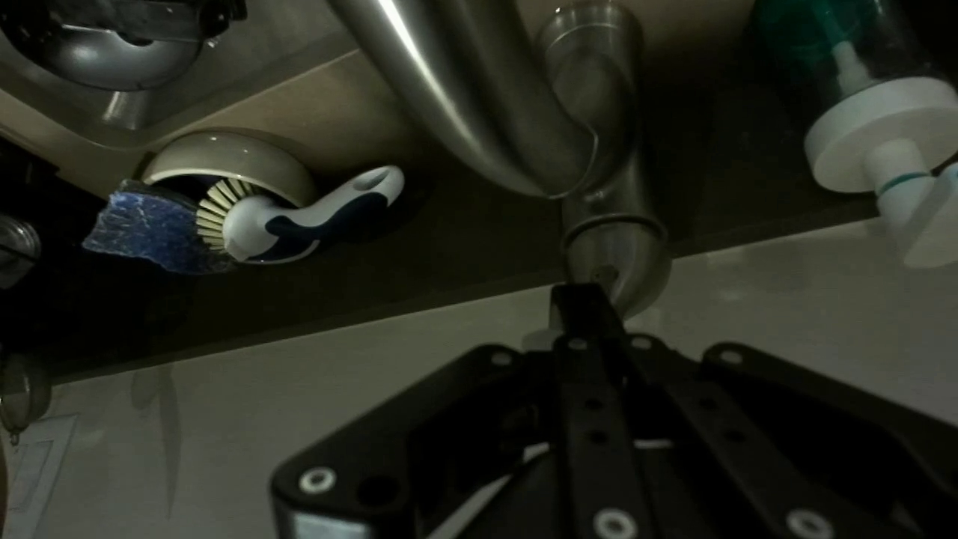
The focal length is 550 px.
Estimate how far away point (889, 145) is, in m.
0.232
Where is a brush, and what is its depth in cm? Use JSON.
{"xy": [264, 233], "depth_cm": 41.0}
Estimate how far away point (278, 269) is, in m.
0.483
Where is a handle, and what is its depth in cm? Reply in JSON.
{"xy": [357, 203], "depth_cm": 38.6}
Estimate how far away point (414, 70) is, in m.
0.112
